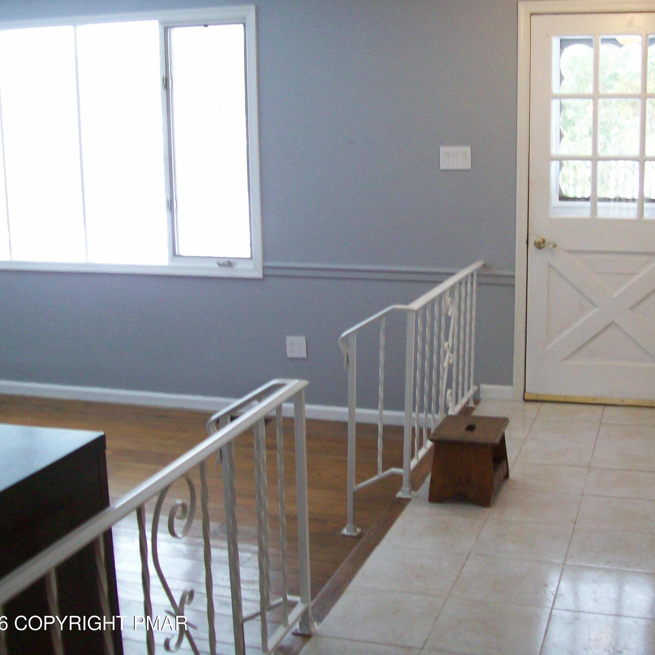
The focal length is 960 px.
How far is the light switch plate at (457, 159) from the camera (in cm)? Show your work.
Opposite edges: (439, 157), (471, 157)
Physical span ~ 16.7 cm
Span in pixels = 471 - 439 = 32 px
Depth = focal length * physical span / span in pixels = 960 * 16.7 / 32 = 501.0 cm
